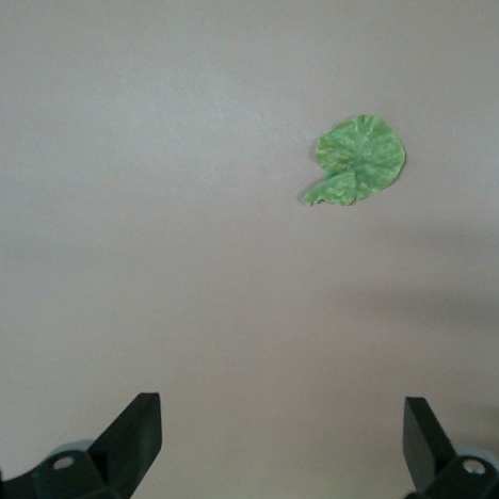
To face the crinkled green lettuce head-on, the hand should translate 80 millimetres right and 169 millimetres up.
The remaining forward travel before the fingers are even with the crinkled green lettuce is 406 millimetres.
